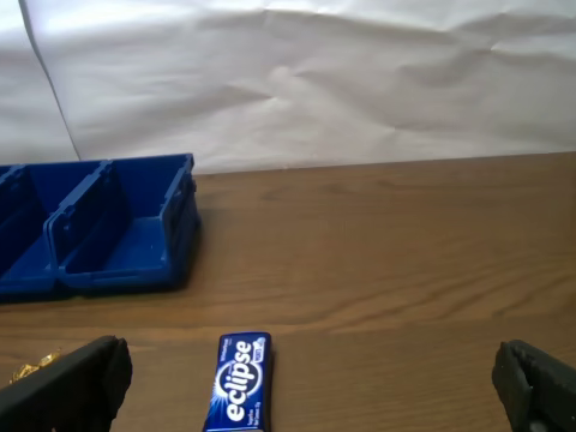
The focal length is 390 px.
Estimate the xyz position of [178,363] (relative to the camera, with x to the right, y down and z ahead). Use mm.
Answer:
(-84, 114, 309)

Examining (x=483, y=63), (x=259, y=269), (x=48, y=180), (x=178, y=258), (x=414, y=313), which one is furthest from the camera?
(x=483, y=63)

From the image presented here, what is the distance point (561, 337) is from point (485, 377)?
8.2 cm

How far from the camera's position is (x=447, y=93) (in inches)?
21.78

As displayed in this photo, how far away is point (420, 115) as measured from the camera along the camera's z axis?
568 mm

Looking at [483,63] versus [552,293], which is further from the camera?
[483,63]

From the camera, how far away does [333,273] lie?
0.391 metres

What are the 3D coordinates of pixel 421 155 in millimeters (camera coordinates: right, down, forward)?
(210, -95, 603)

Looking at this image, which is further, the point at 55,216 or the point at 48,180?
the point at 48,180

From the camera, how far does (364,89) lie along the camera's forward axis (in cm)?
54.3

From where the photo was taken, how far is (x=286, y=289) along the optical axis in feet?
1.227

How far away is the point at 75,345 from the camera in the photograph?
1.089 ft

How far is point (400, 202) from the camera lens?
50.8 cm

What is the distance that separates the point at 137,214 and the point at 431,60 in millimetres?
438

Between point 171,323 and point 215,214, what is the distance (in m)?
0.191

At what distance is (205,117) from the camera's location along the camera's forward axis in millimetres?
560

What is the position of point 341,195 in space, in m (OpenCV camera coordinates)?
(0.074, -0.029, 0.535)

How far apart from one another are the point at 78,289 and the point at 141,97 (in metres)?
0.288

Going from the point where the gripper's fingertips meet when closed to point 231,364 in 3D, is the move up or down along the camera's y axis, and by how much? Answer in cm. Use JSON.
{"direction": "down", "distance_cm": 7.3}

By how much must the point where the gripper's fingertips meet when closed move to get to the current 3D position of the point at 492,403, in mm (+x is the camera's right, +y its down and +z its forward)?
(132, 97, 157)

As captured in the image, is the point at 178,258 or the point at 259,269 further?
the point at 259,269

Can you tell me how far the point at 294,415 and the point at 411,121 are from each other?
452 millimetres

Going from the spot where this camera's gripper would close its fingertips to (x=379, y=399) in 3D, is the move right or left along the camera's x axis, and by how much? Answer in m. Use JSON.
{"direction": "right", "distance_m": 0.057}

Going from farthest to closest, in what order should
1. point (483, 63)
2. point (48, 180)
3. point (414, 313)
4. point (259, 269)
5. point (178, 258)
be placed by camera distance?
point (483, 63) > point (48, 180) > point (259, 269) > point (178, 258) > point (414, 313)

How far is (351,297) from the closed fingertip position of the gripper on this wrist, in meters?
0.269

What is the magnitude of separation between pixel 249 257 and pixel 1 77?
1.353ft

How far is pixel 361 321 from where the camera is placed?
13.03 inches
